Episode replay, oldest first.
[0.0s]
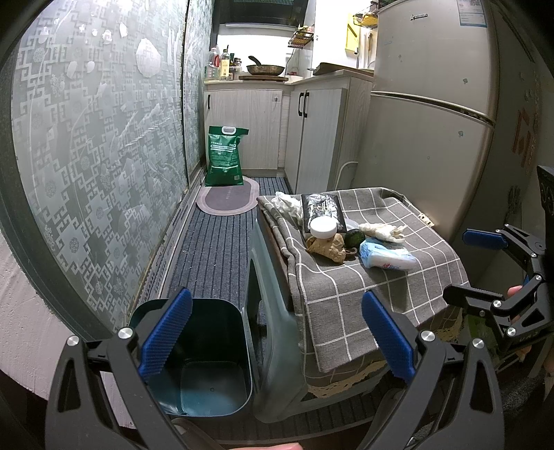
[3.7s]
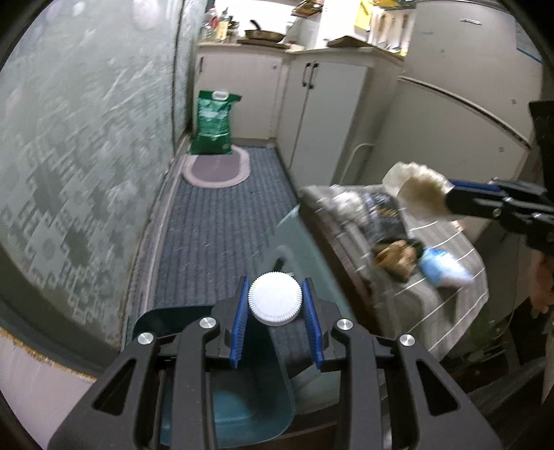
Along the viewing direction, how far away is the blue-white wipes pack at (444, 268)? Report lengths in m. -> 0.164
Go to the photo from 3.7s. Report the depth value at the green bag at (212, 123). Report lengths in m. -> 1.140
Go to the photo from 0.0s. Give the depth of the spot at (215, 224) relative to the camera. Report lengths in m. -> 1.051
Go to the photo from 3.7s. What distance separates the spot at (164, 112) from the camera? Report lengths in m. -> 0.656
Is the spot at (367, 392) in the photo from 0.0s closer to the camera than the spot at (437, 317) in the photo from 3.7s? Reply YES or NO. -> NO
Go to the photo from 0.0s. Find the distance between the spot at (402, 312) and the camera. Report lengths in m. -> 0.190
